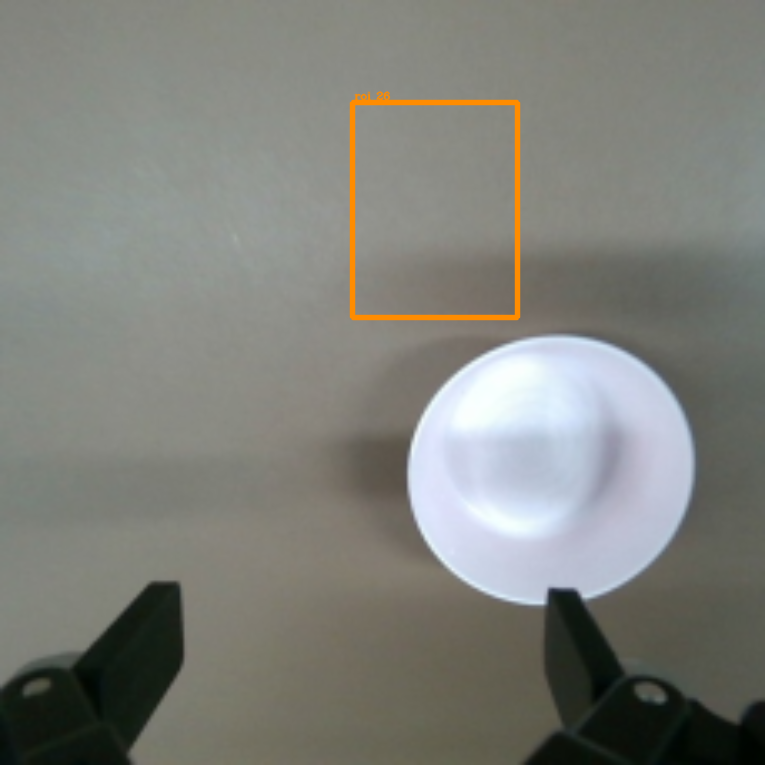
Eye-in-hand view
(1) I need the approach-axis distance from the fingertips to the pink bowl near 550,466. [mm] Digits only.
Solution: 137
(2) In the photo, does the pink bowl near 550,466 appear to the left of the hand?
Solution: no
